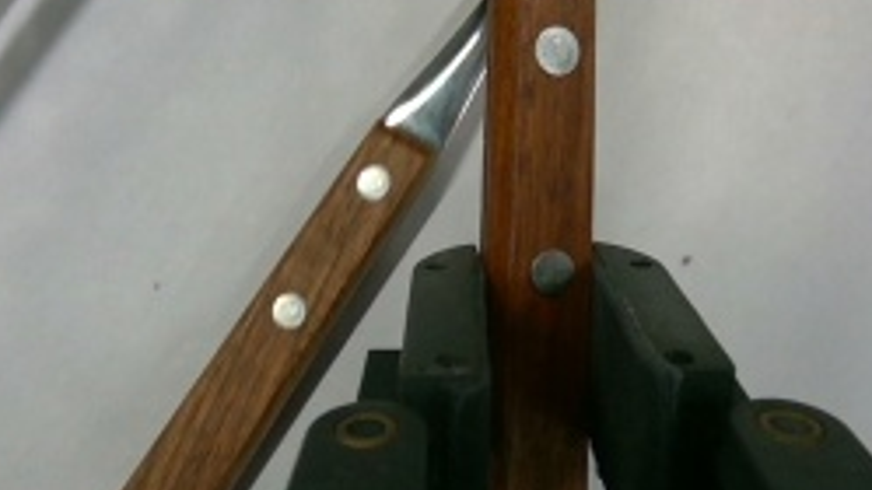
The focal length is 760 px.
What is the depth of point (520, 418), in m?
0.08
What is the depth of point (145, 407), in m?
0.14
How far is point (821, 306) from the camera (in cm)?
14.5
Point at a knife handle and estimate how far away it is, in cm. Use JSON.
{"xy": [537, 187], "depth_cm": 8.2}
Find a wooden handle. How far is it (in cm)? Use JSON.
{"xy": [288, 309], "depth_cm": 13.3}
